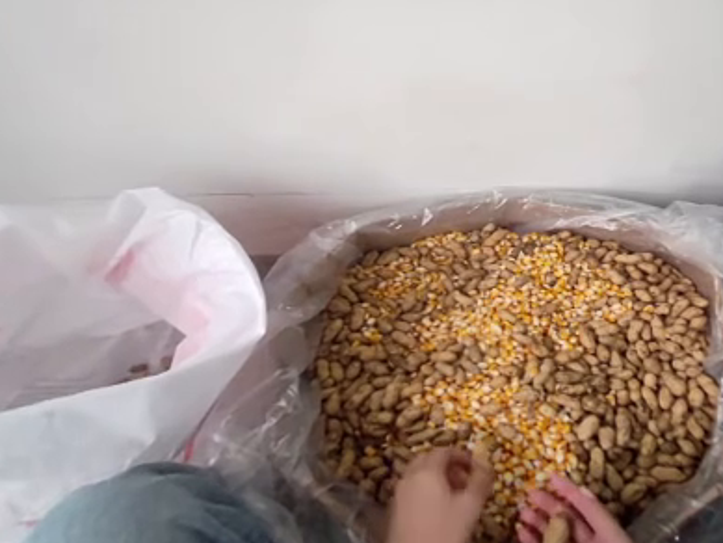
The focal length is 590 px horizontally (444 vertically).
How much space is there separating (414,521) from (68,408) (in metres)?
0.26

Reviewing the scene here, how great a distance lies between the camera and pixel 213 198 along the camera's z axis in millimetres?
808

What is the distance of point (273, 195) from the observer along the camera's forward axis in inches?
31.35

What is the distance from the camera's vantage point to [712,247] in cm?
56.3

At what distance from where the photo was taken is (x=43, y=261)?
70.6 cm

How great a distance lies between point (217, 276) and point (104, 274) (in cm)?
18.9

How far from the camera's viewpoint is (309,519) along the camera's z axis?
60.9 centimetres

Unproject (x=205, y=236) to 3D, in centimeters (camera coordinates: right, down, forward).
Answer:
(-15.3, -5.5, 64.8)

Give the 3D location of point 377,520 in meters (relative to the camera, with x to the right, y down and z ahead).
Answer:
(0.023, 0.253, 0.577)

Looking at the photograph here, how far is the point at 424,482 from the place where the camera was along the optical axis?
512 mm

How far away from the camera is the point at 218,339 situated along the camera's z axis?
62.8 centimetres

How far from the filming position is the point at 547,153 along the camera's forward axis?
2.129 ft

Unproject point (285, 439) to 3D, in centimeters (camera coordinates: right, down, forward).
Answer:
(-5.5, 17.6, 59.8)

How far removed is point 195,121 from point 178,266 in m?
0.21

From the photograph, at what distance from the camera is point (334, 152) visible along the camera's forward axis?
69.0cm
